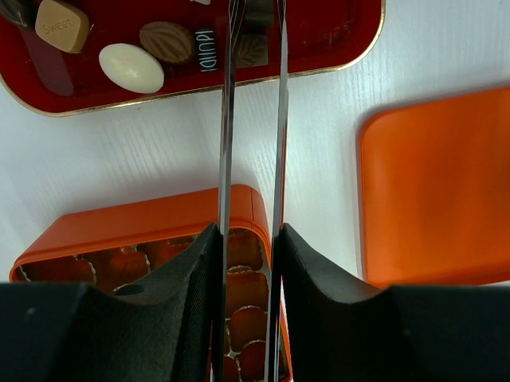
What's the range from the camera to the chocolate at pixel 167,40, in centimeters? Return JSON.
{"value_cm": 18.9}
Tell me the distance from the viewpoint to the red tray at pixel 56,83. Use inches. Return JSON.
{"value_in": 8.3}
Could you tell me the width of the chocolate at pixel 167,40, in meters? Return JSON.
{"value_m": 0.023}
